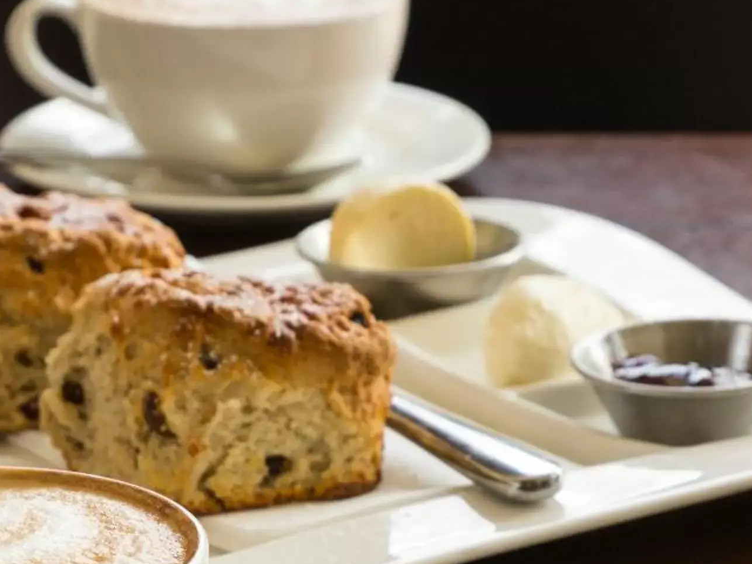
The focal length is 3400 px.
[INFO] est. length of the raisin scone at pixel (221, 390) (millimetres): 87
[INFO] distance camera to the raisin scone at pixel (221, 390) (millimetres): 864
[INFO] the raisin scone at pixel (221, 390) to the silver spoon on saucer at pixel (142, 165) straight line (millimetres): 339
